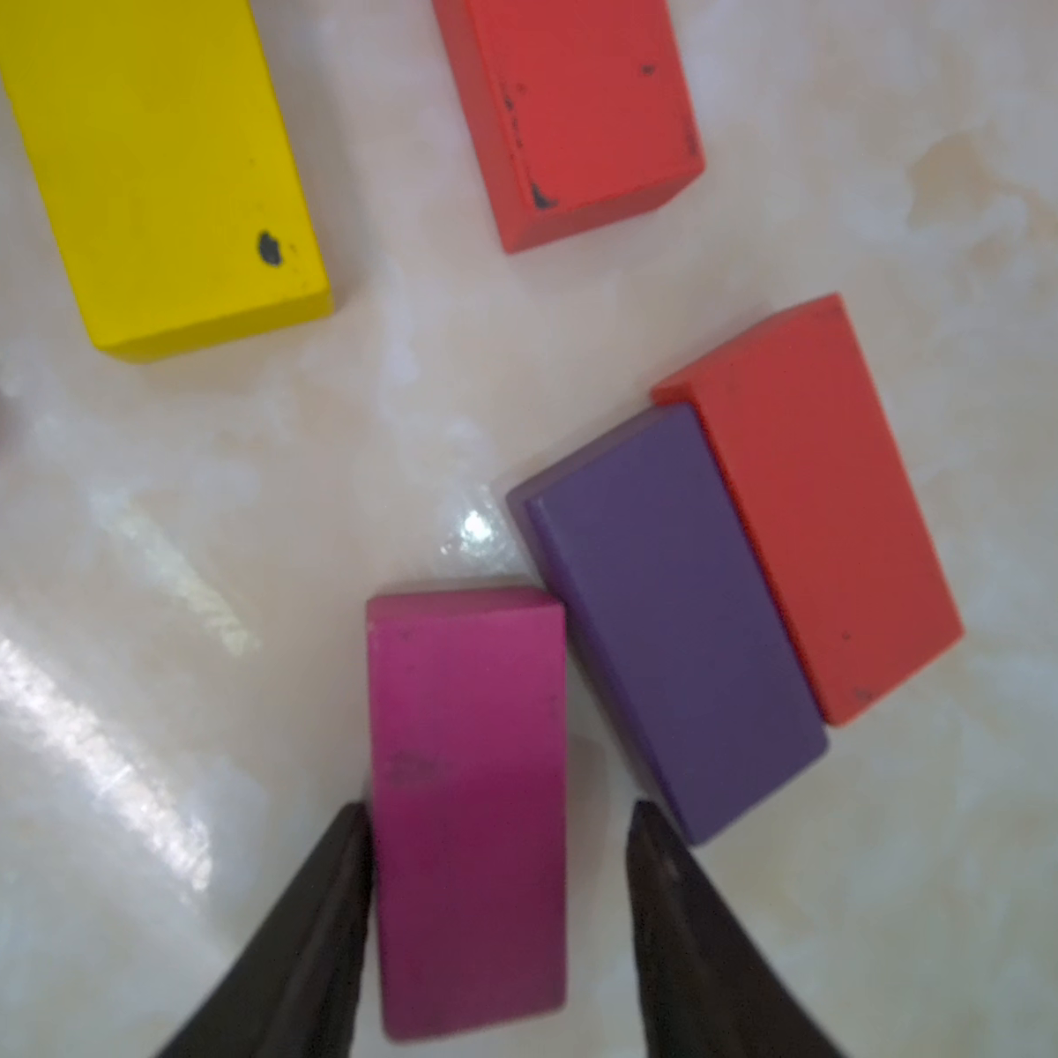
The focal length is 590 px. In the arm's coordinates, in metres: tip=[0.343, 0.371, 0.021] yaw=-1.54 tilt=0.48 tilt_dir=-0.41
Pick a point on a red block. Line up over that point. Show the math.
Red block: pixel (567, 71)
Where the gripper would land: (501, 845)
Error right in the image ≈ 0.006 m
Error up in the image ≈ 0.108 m
Image right, in the arm's axes = (cos(yaw), sin(yaw)) = (cos(-1.54), sin(-1.54)) = (0.031, -1.000)
Image up, in the arm's axes = (-sin(yaw), cos(yaw)) = (1.000, 0.031)
Move = error right * image right + error up * image up = 0.006 * (0.031, -1.000) + 0.108 * (1.000, 0.031) = (0.108, -0.003) m
New position = tip + move = (0.343, 0.371) + (0.108, -0.003) = (0.451, 0.368) m
Length of the move = sqrt(0.108^2 + (-0.003)^2) = 0.108 m
Lined up before moving (within 0.02 m)? 0.108 >= 0.02, so no
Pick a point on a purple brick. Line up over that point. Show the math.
Purple brick: pixel (626, 519)
Where the gripper would land: (501, 845)
Error right in the image ≈ 0.017 m
Error up in the image ≈ 0.050 m
Image right, in the arm's axes = (cos(yaw), sin(yaw)) = (cos(-1.54), sin(-1.54)) = (0.031, -1.000)
Image up, in the arm's axes = (-sin(yaw), cos(yaw)) = (1.000, 0.031)
Move = error right * image right + error up * image up = 0.017 * (0.031, -1.000) + 0.050 * (1.000, 0.031) = (0.051, -0.015) m
New position = tip + move = (0.343, 0.371) + (0.051, -0.015) = (0.394, 0.356) m
Length of the move = sqrt(0.051^2 + (-0.015)^2) = 0.053 m
Lined up before moving (within 0.02 m)? 0.053 >= 0.02, so no
